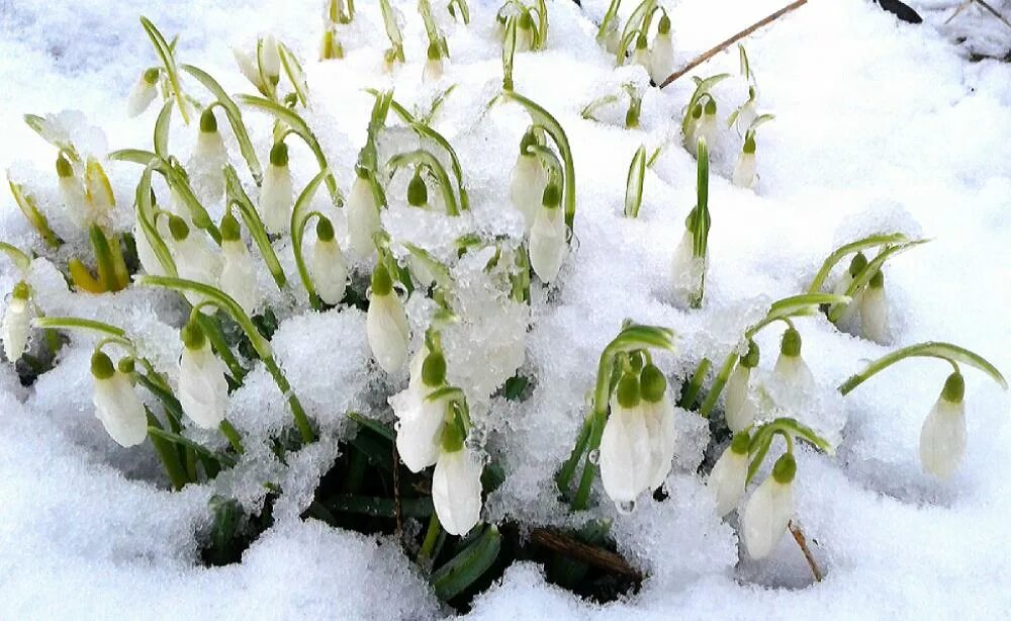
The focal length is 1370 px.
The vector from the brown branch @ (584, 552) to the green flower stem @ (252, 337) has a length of 4 inches.
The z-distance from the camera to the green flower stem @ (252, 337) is 13 inches.
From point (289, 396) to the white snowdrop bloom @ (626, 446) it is 4 inches.
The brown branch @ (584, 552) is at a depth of 13 inches.
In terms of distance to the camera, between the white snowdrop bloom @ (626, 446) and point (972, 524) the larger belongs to point (972, 524).
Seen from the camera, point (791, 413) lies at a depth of 12 inches.
